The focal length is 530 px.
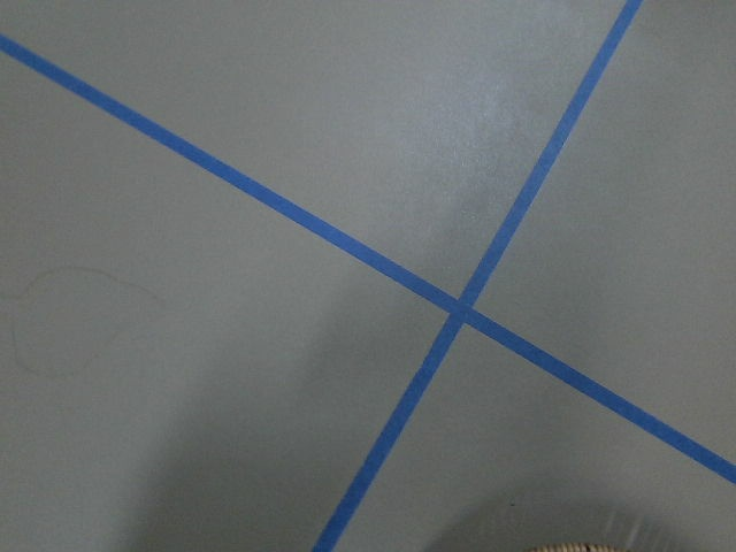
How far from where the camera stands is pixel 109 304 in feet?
1.03

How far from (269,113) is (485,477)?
26.5 centimetres

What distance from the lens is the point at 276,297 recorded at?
324 mm

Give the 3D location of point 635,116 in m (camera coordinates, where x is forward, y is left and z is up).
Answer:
(0.369, -0.186, 0.110)

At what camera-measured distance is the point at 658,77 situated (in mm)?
377

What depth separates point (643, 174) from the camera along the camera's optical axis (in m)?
0.36

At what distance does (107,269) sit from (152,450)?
110mm

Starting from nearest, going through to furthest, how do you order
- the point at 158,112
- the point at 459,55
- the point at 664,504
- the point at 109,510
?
1. the point at 109,510
2. the point at 664,504
3. the point at 158,112
4. the point at 459,55

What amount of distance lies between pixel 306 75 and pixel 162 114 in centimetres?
9.8

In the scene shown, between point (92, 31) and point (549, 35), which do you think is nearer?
point (92, 31)

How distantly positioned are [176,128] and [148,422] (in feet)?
0.60

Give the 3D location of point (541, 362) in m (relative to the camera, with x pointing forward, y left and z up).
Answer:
(0.327, -0.106, -0.055)

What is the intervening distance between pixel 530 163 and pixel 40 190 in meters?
0.31

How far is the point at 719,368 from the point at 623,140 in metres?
0.16

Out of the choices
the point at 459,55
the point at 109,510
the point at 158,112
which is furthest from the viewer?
the point at 459,55

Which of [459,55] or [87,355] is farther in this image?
[459,55]

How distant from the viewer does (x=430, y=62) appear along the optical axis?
36.8 cm

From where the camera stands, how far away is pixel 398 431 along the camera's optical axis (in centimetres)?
31.1

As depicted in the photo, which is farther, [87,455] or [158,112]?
[158,112]

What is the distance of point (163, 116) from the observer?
0.34 meters

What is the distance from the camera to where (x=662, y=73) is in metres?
0.38

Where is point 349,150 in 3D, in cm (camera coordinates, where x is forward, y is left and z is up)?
(34.9, 1.3, 8.2)

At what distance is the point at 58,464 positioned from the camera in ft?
0.96
